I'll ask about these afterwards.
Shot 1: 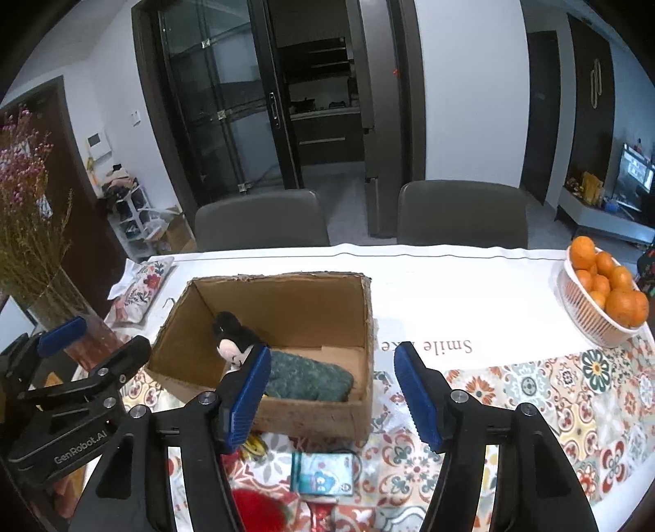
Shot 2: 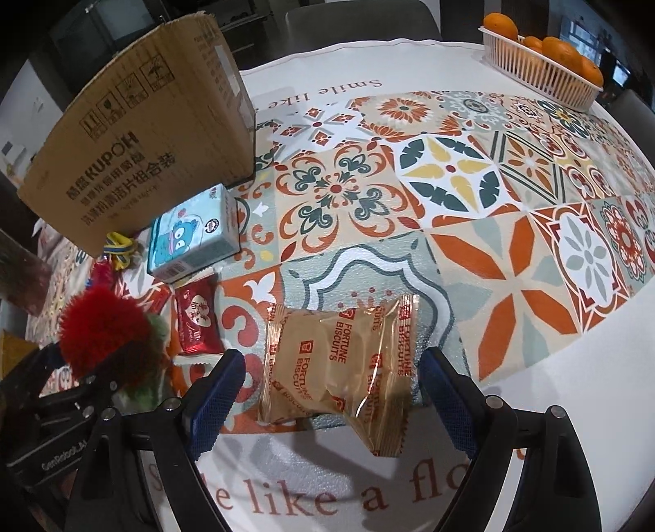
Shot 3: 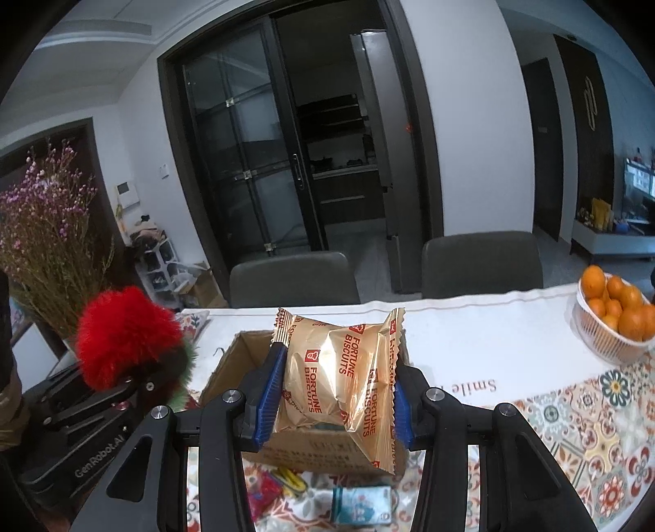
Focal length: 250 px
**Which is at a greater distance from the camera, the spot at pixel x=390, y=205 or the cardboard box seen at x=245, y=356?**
The spot at pixel x=390, y=205.

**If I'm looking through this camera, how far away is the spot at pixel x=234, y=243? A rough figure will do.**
170 cm.

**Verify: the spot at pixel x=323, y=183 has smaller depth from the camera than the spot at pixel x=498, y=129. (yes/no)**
No.

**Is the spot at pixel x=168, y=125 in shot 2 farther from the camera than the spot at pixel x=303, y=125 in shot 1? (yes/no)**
No.

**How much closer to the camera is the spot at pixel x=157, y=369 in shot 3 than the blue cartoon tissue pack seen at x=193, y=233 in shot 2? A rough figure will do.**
3 cm.

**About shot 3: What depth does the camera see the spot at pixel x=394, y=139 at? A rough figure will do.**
126 cm.

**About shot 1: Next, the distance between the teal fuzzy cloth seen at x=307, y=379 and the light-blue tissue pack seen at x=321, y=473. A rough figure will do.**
11 cm.

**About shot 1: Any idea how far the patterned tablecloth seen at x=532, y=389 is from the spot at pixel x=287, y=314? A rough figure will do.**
38 cm.

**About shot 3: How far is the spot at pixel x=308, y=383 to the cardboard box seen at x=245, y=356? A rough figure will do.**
29 cm.

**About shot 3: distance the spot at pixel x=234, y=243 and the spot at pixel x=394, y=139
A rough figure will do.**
128 cm.

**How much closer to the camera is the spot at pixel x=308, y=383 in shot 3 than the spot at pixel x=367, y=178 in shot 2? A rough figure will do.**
7 cm.

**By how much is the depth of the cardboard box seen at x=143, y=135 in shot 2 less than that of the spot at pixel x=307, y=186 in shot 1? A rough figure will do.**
258 cm.

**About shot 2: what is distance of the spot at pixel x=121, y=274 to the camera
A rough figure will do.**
19 cm.

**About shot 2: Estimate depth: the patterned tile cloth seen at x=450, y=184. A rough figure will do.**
16 cm.

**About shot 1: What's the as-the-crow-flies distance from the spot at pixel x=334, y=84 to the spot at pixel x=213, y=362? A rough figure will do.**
348 cm.

